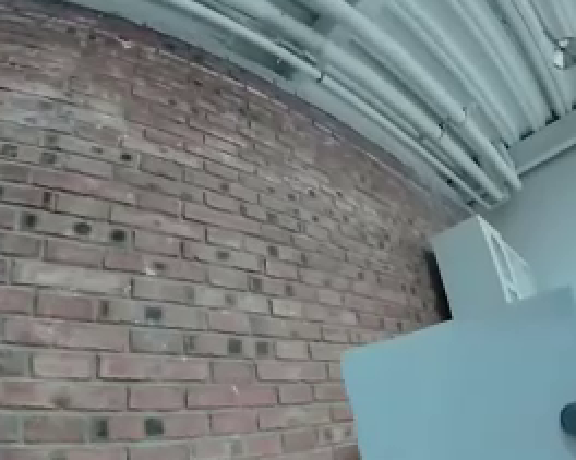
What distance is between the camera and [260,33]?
4.222 feet

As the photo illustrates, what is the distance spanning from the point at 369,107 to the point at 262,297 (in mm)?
1217

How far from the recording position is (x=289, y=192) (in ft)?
3.734

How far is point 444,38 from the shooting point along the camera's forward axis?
5.649ft

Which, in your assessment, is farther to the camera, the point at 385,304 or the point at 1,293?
the point at 385,304

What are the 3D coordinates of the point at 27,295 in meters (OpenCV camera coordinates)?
(-0.482, 0.098, 0.493)

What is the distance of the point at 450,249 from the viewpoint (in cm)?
149.4

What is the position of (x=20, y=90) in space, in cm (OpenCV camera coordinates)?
(-66.8, -40.8, 70.4)

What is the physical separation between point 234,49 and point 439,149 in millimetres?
1255

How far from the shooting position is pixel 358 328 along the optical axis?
1026 millimetres

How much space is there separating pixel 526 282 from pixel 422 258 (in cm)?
76.0

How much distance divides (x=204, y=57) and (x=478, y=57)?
1.573 metres

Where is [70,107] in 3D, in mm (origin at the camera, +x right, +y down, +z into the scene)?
(-553, -352, 771)

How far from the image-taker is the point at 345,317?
1.010 m

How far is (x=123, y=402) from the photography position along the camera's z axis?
1.646 feet

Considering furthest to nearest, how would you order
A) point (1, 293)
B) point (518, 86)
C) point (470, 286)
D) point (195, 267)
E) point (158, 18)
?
1. point (518, 86)
2. point (470, 286)
3. point (158, 18)
4. point (195, 267)
5. point (1, 293)

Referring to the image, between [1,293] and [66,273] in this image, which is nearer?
[1,293]

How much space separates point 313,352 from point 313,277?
236 millimetres

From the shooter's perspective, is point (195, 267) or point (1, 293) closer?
point (1, 293)

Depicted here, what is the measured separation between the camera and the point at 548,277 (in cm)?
206.3

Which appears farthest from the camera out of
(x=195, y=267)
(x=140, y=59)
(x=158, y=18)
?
(x=158, y=18)

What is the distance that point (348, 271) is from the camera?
3.712 feet

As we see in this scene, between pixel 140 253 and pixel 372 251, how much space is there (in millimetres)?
891
